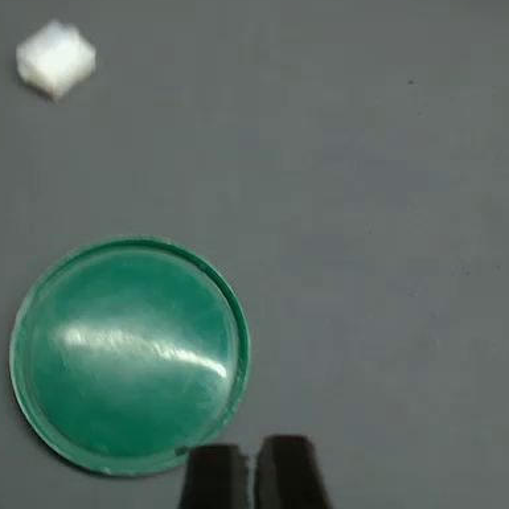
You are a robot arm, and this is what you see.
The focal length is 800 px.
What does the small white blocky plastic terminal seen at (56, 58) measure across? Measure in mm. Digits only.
33
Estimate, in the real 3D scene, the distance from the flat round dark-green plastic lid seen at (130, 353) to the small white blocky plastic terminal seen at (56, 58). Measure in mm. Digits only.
132
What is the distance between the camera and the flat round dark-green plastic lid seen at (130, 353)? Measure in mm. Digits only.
301
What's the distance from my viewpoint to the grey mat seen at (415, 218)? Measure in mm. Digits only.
346
